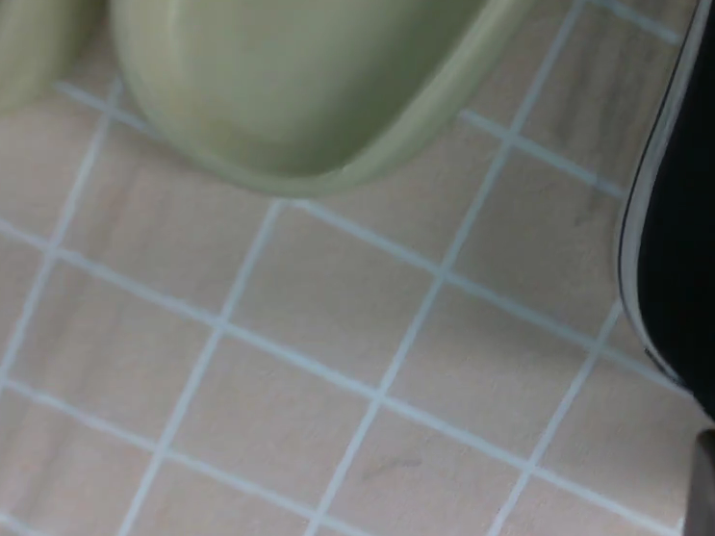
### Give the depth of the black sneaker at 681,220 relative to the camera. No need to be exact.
19 cm

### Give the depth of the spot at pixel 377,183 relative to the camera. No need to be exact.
23 cm

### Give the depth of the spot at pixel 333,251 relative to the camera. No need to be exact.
24 cm

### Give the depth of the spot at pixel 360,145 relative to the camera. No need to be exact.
20 cm

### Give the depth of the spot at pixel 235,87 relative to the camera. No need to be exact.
21 cm

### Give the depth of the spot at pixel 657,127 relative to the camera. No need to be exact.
21 cm

